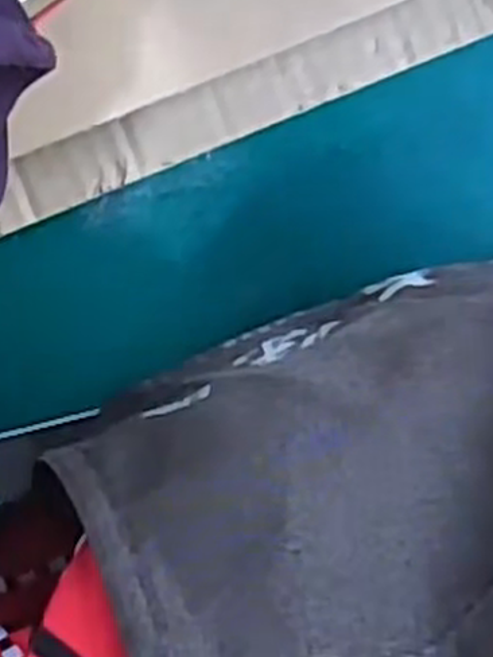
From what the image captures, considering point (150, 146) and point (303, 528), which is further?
point (150, 146)

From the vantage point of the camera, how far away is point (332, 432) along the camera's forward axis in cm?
21.8

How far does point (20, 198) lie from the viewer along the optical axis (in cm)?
33.4

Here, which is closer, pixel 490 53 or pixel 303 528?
pixel 303 528

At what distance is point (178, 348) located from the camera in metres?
0.34

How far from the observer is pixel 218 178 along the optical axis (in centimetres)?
33.8

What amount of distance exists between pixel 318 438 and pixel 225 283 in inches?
5.25

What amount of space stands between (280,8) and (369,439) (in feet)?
0.47

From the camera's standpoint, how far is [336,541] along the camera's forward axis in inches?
7.92

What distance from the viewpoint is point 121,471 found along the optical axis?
0.752 ft

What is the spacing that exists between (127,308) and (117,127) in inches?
2.38

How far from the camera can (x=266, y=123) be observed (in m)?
0.33

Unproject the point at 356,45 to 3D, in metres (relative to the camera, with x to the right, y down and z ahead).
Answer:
(0.035, -0.091, 0.324)

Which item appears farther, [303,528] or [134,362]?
[134,362]

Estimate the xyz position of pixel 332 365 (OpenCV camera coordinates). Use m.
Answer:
(0.019, 0.008, 0.234)

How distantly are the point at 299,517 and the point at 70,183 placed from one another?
6.53 inches

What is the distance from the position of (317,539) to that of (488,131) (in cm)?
18.1

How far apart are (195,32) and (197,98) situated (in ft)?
0.10

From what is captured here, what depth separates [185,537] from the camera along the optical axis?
0.21 metres

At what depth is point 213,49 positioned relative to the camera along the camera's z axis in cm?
30.2

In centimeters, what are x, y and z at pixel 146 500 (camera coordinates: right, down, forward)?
(-2.1, 3.5, 21.9)
